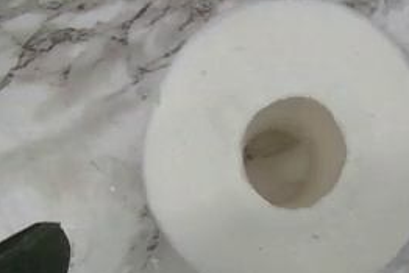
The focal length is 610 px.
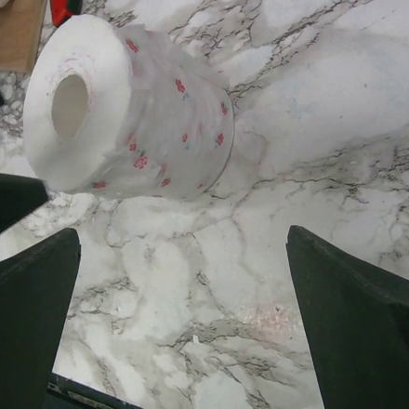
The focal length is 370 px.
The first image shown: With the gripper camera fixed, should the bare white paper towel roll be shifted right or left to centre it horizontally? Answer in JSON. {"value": "left"}
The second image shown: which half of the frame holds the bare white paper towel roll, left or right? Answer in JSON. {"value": "left"}
